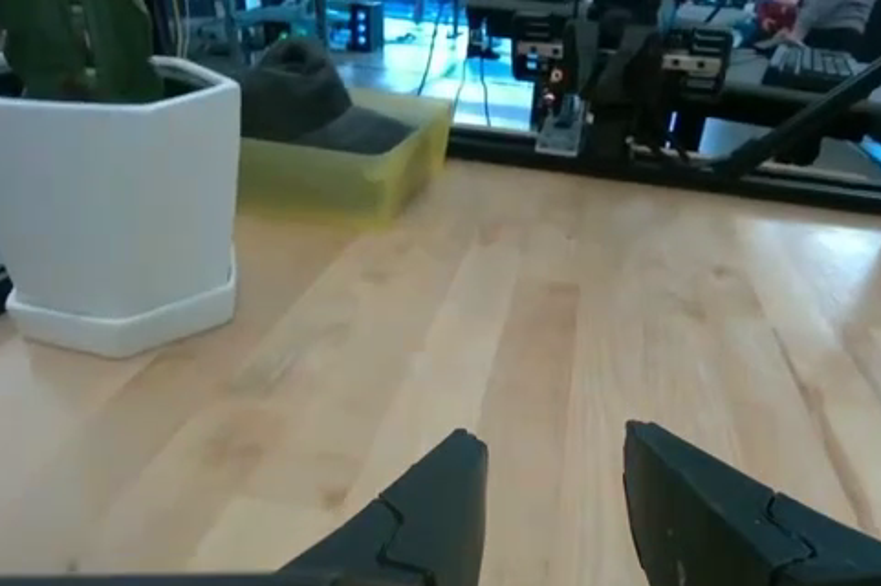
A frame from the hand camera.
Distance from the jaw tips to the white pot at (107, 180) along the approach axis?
0.19m.
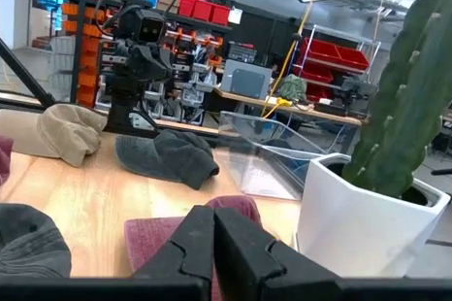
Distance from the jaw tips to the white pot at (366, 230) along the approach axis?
0.17m.
